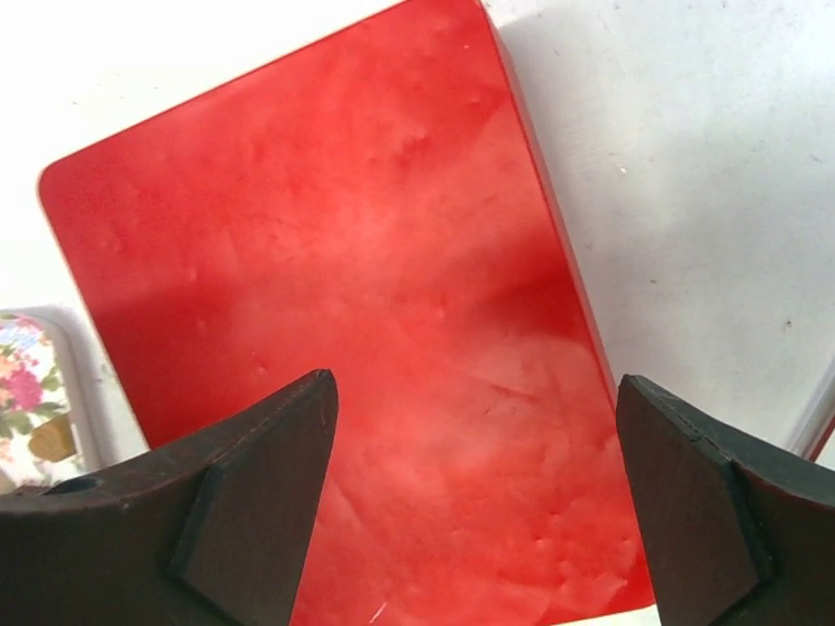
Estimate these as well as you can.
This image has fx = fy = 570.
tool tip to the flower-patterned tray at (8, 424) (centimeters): 34.9
